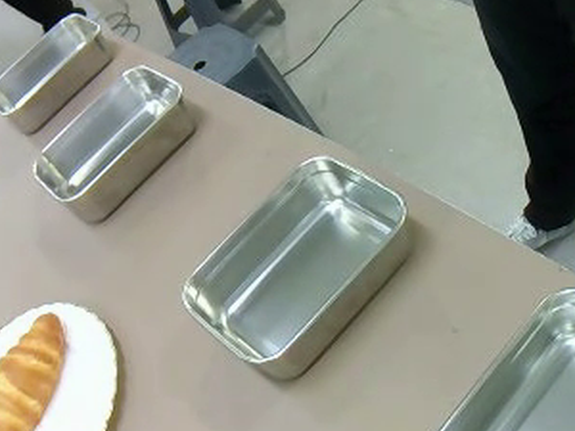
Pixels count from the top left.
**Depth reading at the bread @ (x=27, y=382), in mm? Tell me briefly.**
The bread @ (x=27, y=382) is at a depth of 624mm.

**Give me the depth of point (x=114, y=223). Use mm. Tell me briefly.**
From where the picture was taken, point (x=114, y=223) is about 735mm away.

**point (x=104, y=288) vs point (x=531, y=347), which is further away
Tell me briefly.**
Out of point (x=104, y=288) and point (x=531, y=347), the one further from the camera is point (x=104, y=288).

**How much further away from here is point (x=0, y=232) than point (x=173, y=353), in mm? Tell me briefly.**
From the viewpoint, point (x=0, y=232) is farther than point (x=173, y=353) by approximately 192mm.

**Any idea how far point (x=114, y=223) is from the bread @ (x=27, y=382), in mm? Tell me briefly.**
Straight-line distance, point (x=114, y=223) to the bread @ (x=27, y=382): 194mm.

